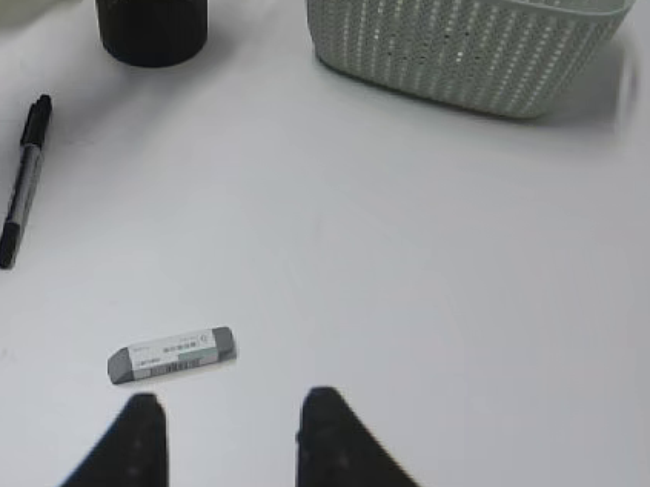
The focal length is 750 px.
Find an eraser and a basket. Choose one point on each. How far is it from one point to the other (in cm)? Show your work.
Eraser: pixel (198, 349), depth ≈ 37.5 cm
Basket: pixel (478, 31), depth ≈ 44.6 cm
Offset across the image ≈ 24.2 cm
Depth offset = 44.6 − 37.5 = 7.1 cm
Straight-line distance = √(offset across the image² + depth offset²) = √(24.2² + 7.1²) = 25.2 cm
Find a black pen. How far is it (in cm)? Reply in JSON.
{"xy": [34, 134], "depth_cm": 46.2}
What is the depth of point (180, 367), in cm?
37.8
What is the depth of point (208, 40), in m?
0.533
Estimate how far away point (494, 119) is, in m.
0.498
